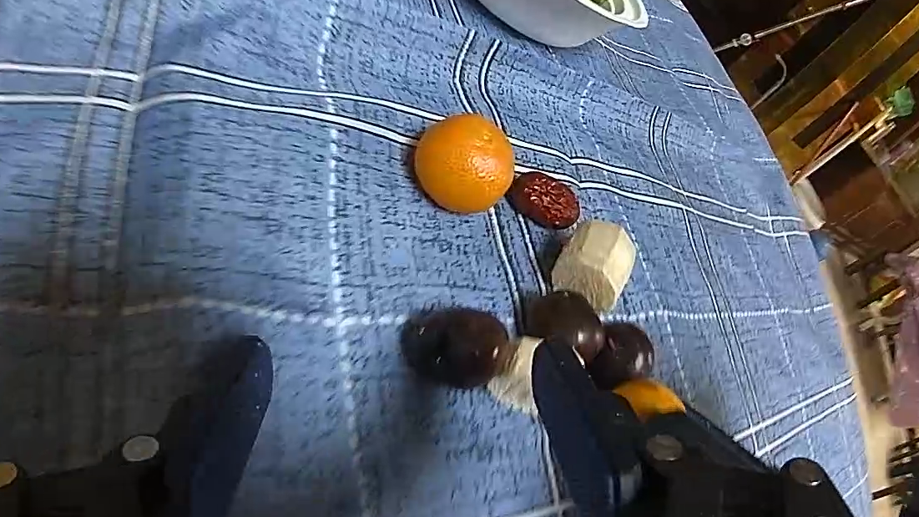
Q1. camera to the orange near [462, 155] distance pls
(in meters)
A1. roughly 0.173 meters

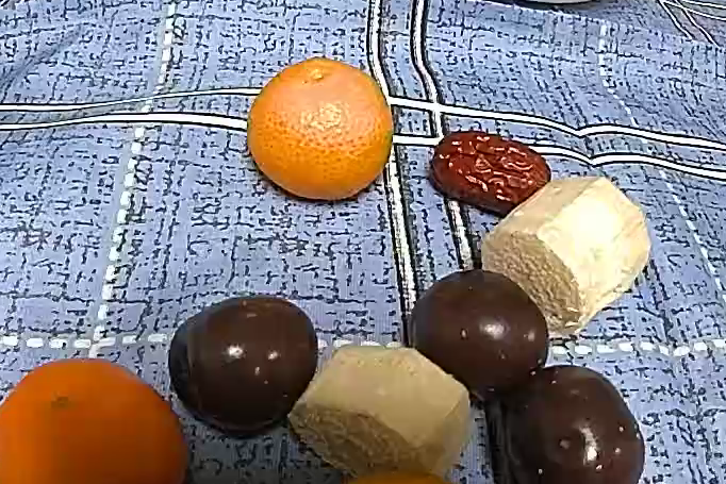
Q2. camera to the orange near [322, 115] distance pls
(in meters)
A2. roughly 0.144 meters

